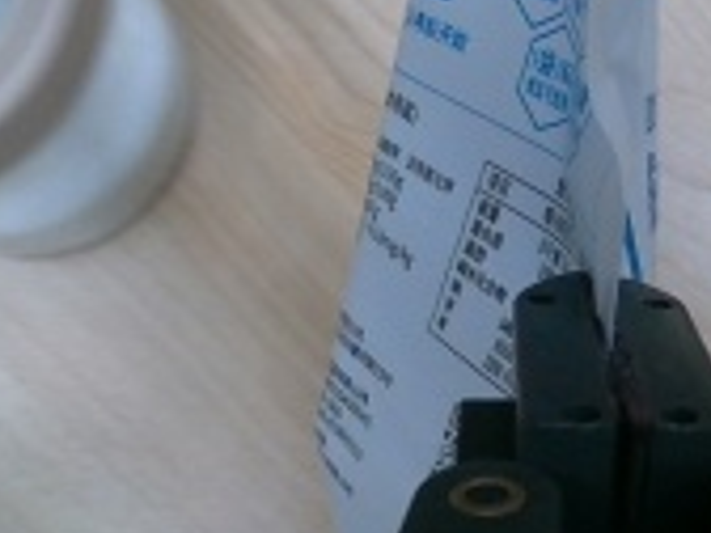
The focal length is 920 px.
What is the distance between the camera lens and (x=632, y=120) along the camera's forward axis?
0.10 meters

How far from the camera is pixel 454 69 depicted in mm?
122

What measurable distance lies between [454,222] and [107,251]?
13.3 centimetres

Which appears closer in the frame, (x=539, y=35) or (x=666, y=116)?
(x=539, y=35)

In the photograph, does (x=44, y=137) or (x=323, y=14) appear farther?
(x=323, y=14)

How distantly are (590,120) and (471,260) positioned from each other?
33mm

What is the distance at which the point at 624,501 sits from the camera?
0.08 metres

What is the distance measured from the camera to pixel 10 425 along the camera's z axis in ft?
0.78

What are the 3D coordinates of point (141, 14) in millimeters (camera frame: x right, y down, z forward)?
(-44, -54, 211)

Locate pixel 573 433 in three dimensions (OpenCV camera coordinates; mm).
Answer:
(19, 14, 77)

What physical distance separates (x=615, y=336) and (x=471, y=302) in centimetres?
3.6

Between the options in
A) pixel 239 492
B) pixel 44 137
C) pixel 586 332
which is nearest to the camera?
pixel 586 332

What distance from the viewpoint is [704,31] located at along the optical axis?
0.787ft

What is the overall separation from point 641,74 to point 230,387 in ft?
0.53

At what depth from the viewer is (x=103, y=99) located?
7.38 inches

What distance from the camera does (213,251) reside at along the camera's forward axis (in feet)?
0.79

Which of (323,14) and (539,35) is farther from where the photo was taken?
(323,14)

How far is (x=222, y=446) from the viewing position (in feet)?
0.77

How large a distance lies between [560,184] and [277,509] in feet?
0.48

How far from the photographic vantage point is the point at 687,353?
0.09 meters

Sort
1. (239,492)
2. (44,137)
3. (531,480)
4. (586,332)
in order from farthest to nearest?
(239,492) → (44,137) → (586,332) → (531,480)

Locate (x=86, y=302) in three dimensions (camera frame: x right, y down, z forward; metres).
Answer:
(-0.064, 0.009, 0.240)
